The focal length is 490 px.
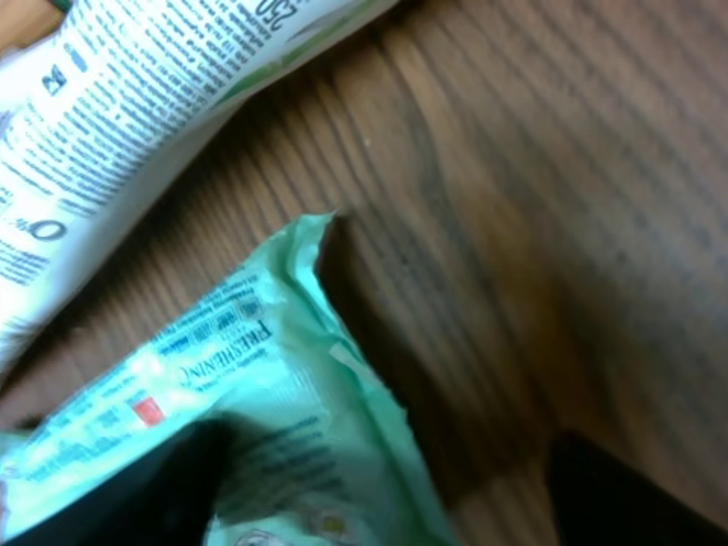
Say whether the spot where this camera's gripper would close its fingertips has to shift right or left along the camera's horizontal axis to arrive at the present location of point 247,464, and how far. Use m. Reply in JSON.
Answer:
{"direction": "left", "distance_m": 0.025}

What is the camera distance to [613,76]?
103 millimetres

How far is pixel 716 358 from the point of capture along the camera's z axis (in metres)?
0.10

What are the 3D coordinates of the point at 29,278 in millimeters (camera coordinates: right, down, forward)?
(-71, 1, 107)

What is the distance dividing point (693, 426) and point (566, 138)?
0.07 meters

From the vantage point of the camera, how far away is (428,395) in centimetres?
11.6

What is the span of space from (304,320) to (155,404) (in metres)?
0.03

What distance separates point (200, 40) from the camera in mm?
82

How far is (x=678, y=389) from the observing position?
10.1 cm

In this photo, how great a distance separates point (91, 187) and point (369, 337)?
0.07 meters

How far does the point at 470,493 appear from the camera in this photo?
0.11m

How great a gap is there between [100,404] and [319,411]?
0.04 meters

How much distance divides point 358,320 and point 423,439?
3.2 centimetres

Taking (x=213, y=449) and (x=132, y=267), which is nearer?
(x=213, y=449)

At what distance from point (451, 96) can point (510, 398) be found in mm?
70

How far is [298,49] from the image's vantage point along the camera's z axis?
3.58 inches

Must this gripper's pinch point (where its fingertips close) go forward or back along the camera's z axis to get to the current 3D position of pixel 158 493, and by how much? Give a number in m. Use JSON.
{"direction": "back", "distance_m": 0.022}

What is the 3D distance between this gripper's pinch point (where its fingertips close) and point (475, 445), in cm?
2.9

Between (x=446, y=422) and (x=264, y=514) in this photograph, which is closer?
(x=264, y=514)

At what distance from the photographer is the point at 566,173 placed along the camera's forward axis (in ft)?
0.35

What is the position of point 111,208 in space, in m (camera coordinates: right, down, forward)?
(-0.051, -0.013, 0.101)

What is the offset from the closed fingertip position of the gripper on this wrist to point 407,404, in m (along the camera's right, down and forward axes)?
(0.006, -0.003, 0.022)

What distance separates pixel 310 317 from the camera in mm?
90

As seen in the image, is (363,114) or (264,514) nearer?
(264,514)

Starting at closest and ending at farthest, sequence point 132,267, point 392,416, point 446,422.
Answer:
1. point 392,416
2. point 446,422
3. point 132,267

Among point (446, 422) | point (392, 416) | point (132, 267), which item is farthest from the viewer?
point (132, 267)

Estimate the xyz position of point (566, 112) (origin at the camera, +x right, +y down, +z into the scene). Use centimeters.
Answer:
(4.4, -3.5, 10.5)
